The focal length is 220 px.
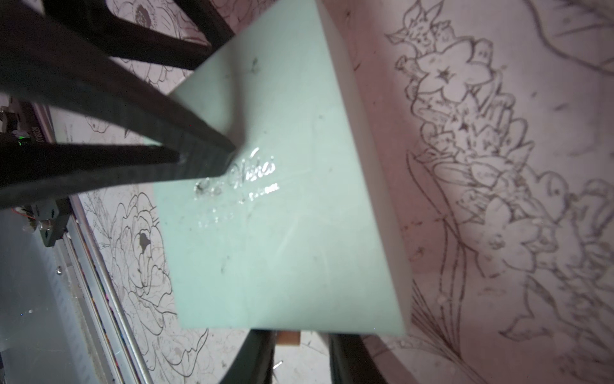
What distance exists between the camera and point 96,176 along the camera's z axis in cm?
6.1

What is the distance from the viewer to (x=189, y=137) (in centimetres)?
6.1

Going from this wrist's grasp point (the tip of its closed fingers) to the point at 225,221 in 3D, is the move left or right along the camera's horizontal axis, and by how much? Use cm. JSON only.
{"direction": "left", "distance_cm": 2.8}

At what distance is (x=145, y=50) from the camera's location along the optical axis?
0.098m

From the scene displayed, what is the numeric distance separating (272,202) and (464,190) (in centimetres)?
6.5

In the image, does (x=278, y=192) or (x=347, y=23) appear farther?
(x=347, y=23)

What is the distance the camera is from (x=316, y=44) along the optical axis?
0.061 m

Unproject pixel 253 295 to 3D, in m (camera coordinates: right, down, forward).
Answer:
(-0.017, 0.035, 0.075)

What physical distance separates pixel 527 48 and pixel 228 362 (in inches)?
7.52

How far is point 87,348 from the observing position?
8.59 inches

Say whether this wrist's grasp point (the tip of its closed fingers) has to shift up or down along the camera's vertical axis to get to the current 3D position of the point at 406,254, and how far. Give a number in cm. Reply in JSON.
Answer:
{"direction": "up", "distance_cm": 2.7}

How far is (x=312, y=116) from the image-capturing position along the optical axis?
62 millimetres

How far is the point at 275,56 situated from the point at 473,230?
0.276 feet

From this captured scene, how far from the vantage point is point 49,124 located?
0.835 ft

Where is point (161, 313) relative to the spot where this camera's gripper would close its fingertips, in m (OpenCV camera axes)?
(-0.106, 0.038, 0.069)

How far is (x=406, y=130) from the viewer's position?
8.1 cm

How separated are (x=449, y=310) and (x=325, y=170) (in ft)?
0.219

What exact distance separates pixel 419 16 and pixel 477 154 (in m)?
0.050

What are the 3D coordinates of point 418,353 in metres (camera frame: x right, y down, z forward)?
(0.045, 0.059, 0.083)

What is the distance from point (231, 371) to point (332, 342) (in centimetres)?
3.7

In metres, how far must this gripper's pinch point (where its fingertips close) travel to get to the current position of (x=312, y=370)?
0.034

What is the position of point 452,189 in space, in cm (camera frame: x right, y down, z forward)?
(5.3, 0.1, 7.5)

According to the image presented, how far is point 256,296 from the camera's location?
0.245ft
